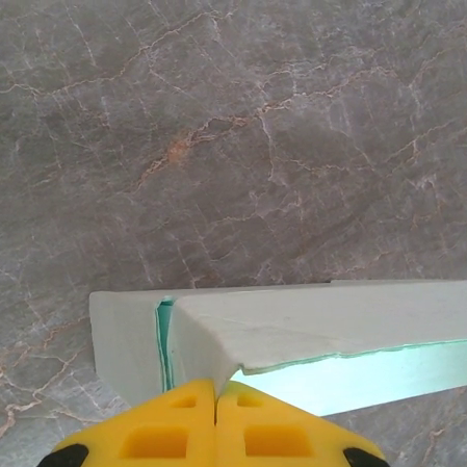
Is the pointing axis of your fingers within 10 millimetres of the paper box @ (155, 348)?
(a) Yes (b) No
b
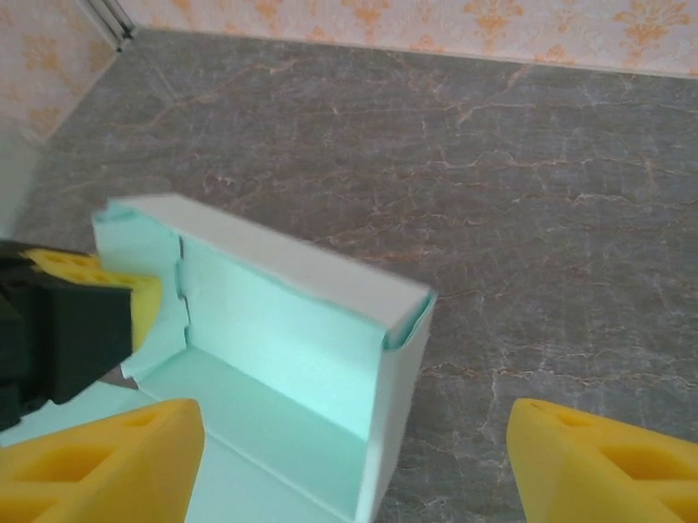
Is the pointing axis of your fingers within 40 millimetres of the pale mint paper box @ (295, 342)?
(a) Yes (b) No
b
